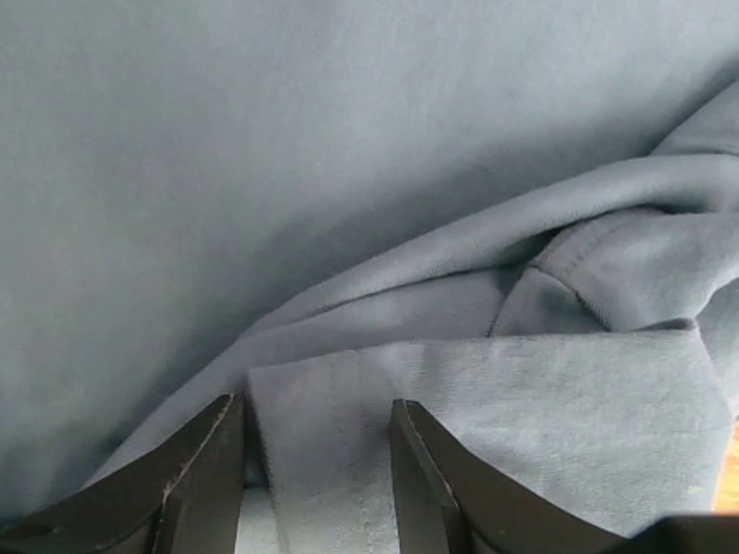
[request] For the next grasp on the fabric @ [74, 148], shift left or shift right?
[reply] left
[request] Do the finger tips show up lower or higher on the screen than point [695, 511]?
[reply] higher
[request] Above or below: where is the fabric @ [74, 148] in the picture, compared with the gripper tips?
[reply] above
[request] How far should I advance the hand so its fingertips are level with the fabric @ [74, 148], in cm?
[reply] 3.2 centimeters
